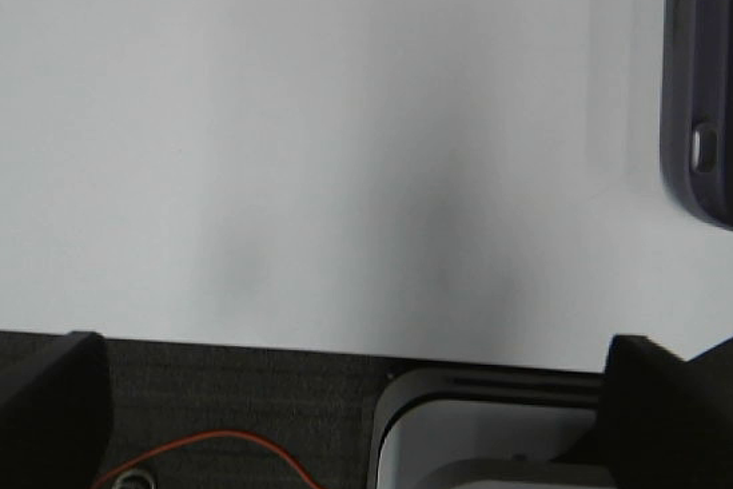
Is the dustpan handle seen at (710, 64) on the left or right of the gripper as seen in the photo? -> Aligning the TCP with the dustpan handle seen at (710, 64) requires a shift to the right.
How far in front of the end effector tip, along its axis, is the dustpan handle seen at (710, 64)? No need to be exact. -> Along the tool axis, the dustpan handle seen at (710, 64) sits beyond the tool tip by 6 in.
